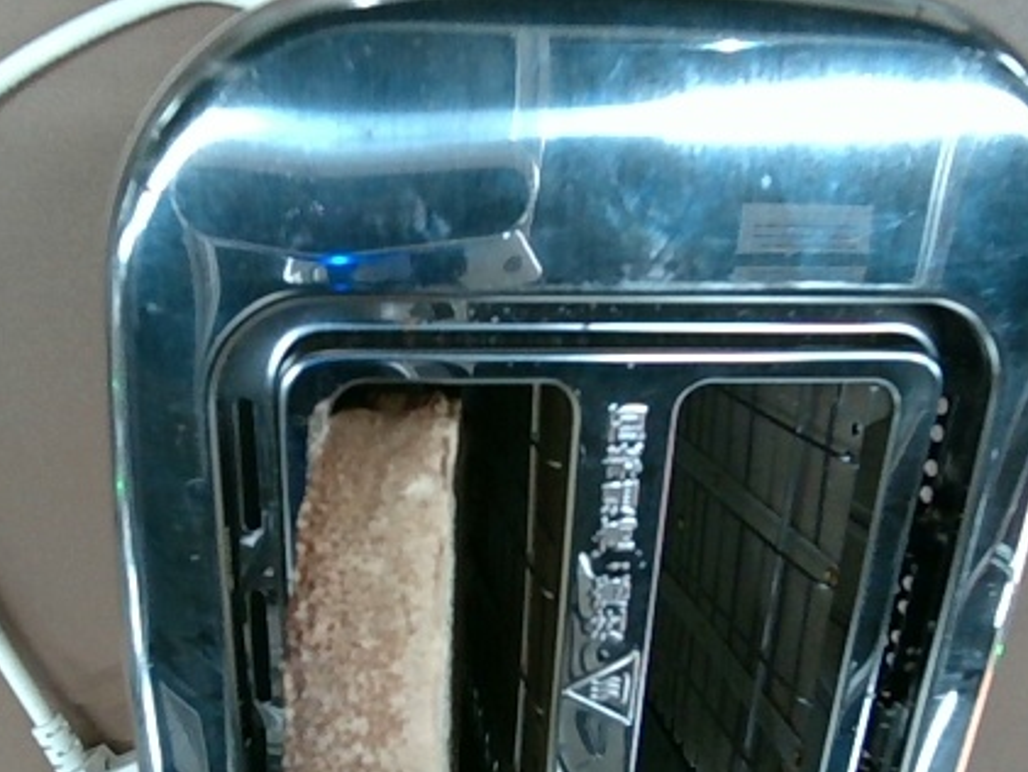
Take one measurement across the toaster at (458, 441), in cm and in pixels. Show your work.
Physical size ≈ 15.0 cm
Edges: (114, 374), (1024, 551)
Size in pixels = √((1024 - 114)² + (551 - 374)²) = 927 px
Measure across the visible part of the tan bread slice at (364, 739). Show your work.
Physical size ≈ 2.0 cm
Edges: (286, 737), (447, 743)
Size in pixels = √((447 - 286)² + (743 - 737)²) = 161 px
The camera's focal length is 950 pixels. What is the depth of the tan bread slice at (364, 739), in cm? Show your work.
Distance from the camera = focal length × physical size / size in pixels = 950 × 2.0 / 161 = 11.8 cm
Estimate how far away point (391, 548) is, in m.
0.117
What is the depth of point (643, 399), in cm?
14.2
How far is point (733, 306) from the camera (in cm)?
13.6
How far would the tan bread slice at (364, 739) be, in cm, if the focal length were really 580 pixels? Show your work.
Distance from the camera = focal length × physical size / size in pixels = 580 × 2.0 / 161 = 7.2 cm
